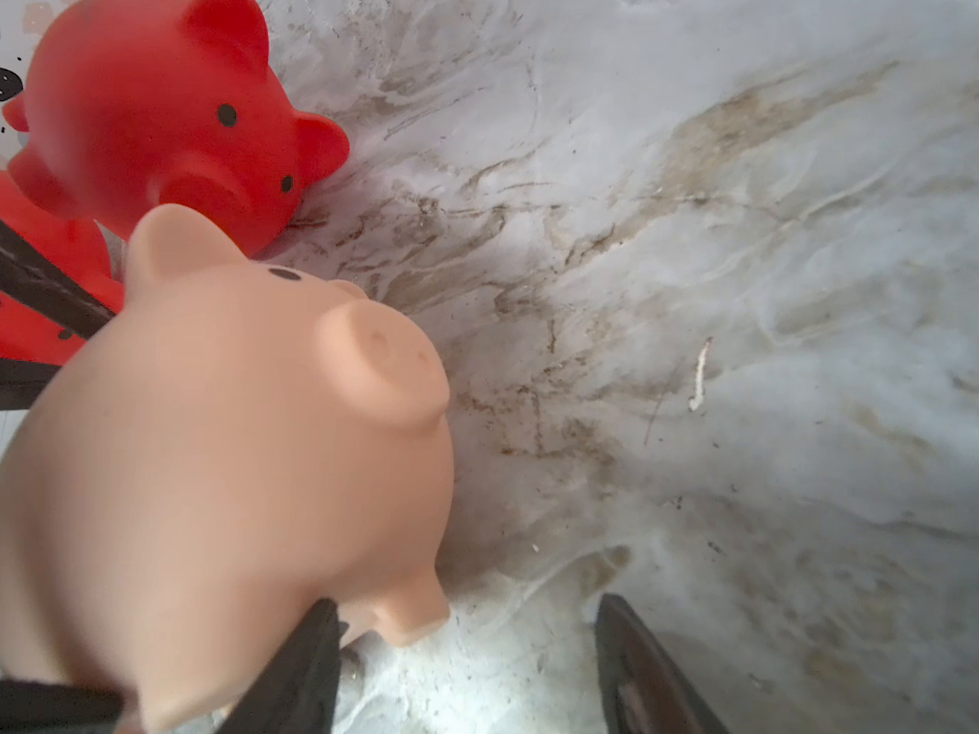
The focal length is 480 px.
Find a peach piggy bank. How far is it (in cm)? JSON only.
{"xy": [224, 478], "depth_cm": 8.6}
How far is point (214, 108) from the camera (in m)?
0.18
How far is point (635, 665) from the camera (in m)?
0.07
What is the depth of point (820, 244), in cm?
12.6
